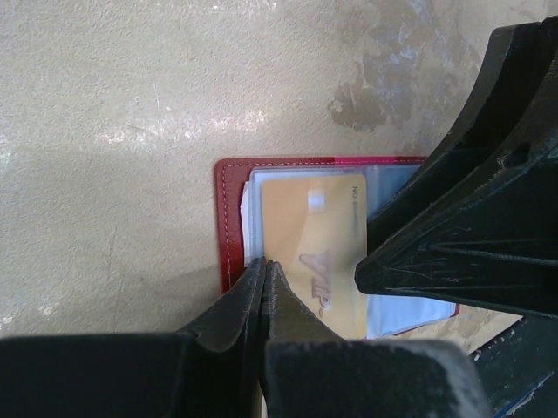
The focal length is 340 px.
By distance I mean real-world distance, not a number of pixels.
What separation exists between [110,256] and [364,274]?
102 millimetres

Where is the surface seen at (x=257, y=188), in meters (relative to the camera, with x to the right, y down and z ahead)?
(-0.012, -0.010, 0.148)

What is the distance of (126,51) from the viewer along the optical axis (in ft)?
0.400

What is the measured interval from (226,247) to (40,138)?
0.253 ft

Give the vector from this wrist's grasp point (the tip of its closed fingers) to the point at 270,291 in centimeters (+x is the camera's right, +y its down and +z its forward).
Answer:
(0.4, 0.0, -4.4)

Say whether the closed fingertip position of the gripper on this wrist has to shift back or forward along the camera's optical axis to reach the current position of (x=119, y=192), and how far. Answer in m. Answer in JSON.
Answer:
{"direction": "back", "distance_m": 0.023}

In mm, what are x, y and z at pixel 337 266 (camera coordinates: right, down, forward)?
(26, 26, 165)

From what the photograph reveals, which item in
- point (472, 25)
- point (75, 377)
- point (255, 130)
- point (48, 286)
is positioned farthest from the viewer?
point (472, 25)

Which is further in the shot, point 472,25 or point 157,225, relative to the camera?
point 472,25

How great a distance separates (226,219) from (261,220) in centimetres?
1.6

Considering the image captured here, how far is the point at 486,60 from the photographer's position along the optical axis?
0.148 meters

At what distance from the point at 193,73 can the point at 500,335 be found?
28.6cm

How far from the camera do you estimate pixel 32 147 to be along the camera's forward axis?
0.111m

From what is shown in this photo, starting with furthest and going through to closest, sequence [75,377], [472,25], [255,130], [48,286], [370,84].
[472,25] > [370,84] > [255,130] > [48,286] > [75,377]

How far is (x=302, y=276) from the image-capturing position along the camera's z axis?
15.8 cm

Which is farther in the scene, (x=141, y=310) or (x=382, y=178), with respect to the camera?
(x=382, y=178)

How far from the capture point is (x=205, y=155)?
5.47 inches

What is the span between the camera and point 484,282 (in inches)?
5.41

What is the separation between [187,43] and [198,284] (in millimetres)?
97

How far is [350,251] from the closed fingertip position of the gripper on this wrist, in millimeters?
45

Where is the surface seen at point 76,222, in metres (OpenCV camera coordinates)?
(-0.074, 0.004, 0.119)

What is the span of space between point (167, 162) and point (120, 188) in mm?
20

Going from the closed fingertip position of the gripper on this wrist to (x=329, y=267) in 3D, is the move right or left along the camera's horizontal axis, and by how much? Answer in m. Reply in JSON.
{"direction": "right", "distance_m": 0.030}

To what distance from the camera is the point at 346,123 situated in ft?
0.564

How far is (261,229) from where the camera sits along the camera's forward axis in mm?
150

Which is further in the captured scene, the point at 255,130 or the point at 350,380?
the point at 255,130

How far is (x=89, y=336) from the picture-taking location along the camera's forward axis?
0.033 meters
